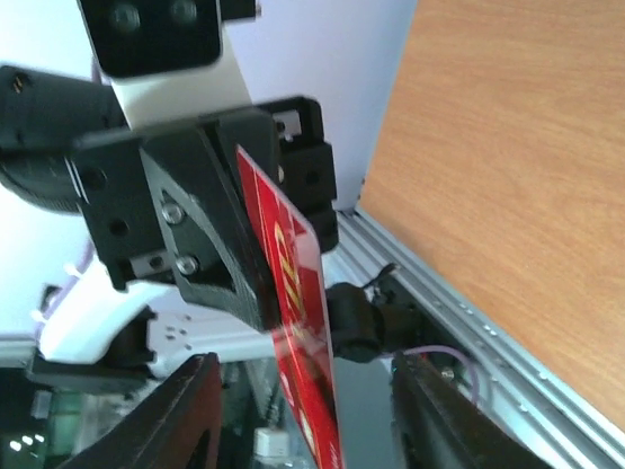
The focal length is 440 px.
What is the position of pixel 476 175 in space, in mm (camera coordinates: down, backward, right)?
(-70, -526, 195)

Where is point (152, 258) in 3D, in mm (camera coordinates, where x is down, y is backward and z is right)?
(10, -182, -66)

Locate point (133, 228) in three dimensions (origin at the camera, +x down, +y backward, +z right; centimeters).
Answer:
(-0.2, -16.9, -6.9)

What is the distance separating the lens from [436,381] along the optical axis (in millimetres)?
78

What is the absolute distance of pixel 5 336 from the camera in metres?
0.720

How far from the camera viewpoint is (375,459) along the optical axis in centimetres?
66.2

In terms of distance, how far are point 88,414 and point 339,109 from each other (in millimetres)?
754

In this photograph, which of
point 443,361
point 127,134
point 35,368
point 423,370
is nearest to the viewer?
point 423,370

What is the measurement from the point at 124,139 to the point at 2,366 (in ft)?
2.693

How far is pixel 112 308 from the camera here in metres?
0.367

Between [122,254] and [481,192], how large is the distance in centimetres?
44.2

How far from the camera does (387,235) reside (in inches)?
27.02

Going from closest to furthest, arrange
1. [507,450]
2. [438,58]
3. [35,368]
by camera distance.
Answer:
1. [507,450]
2. [35,368]
3. [438,58]

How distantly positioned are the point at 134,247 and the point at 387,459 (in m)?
0.581

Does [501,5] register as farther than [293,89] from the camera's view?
No

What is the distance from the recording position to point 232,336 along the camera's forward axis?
0.498 meters

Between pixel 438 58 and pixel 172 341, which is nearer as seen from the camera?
pixel 172 341

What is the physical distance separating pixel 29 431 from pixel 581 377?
0.897 metres

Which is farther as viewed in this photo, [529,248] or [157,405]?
[529,248]

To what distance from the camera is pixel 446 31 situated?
1.940 feet

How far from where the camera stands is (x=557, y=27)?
1.435 feet

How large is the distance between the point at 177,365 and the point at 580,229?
425mm

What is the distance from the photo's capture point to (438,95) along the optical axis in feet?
1.965
